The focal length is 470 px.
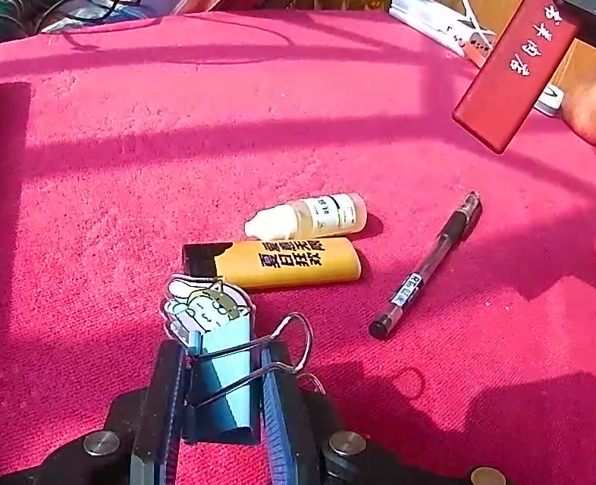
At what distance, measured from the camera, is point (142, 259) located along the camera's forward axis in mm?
197

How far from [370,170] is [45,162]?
0.196m

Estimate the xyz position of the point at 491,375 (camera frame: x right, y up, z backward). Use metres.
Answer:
(0.092, -0.060, -0.199)

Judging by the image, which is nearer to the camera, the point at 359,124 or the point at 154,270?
the point at 154,270

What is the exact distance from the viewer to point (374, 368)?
0.187 metres

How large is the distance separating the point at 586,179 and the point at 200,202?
367 millimetres

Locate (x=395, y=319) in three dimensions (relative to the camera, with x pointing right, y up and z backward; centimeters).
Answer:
(4.3, -3.3, -20.1)

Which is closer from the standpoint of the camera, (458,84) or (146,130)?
(146,130)

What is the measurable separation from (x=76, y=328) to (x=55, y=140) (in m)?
0.135

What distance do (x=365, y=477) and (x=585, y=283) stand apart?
0.880ft

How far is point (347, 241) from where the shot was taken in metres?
0.220

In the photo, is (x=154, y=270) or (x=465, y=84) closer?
(x=154, y=270)

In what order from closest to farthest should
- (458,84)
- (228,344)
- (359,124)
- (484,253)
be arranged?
(228,344), (484,253), (359,124), (458,84)

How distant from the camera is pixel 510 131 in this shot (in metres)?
0.112

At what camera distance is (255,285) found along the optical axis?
0.194 meters

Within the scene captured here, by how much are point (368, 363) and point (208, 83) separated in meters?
0.242

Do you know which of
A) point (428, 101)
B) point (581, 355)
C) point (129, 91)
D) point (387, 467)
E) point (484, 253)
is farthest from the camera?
point (428, 101)

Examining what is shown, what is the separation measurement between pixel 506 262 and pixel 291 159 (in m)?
0.145

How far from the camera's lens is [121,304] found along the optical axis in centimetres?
17.6

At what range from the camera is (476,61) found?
530 mm

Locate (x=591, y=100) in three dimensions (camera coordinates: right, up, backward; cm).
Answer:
(33.8, 15.5, -43.4)

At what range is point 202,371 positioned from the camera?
117mm

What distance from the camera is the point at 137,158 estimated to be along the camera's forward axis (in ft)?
0.813
